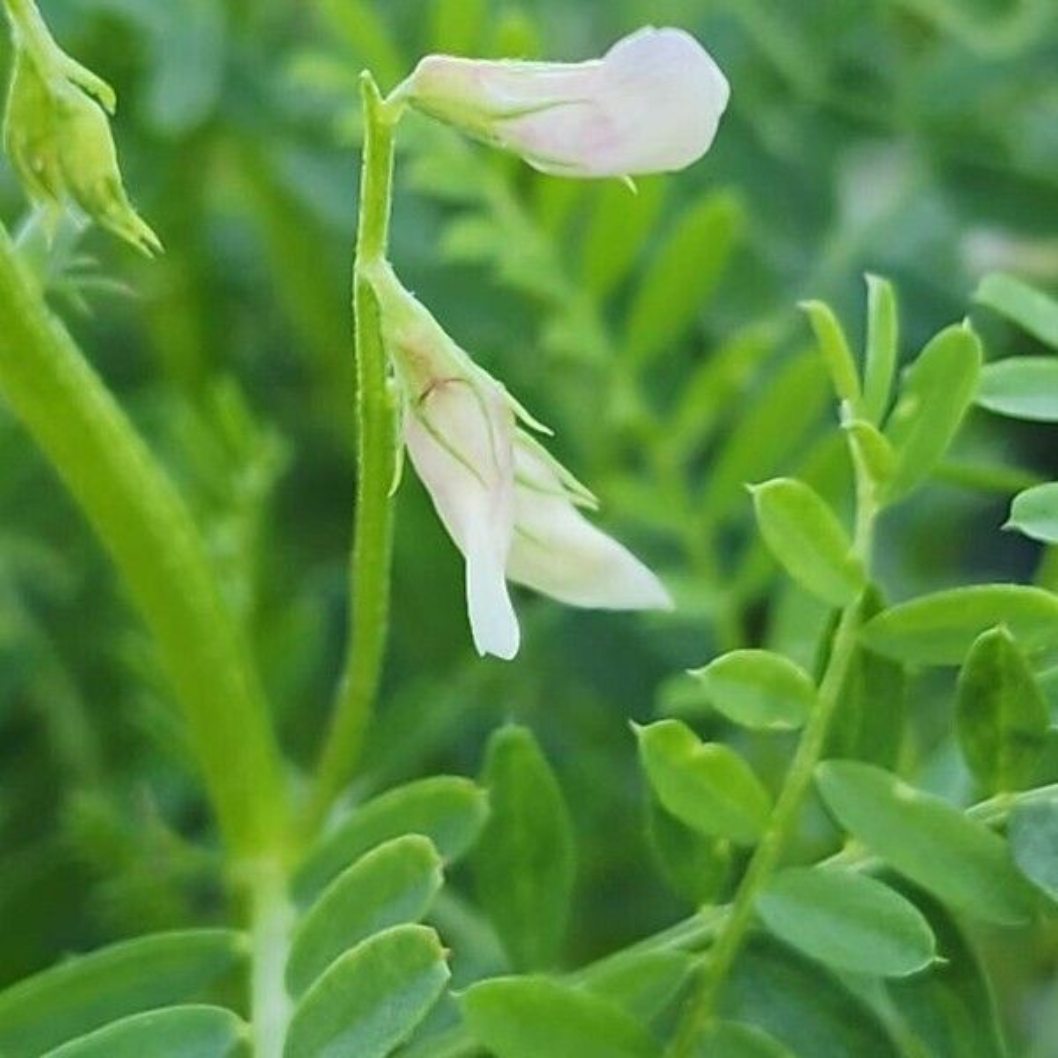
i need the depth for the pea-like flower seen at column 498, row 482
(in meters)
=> 0.100 m.
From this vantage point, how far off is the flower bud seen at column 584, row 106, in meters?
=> 0.097 m.
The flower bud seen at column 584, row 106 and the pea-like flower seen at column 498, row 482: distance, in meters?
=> 0.010 m.
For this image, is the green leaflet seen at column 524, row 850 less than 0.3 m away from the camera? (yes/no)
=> Yes.
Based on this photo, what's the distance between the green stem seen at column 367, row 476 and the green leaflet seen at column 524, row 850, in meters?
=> 0.013 m.
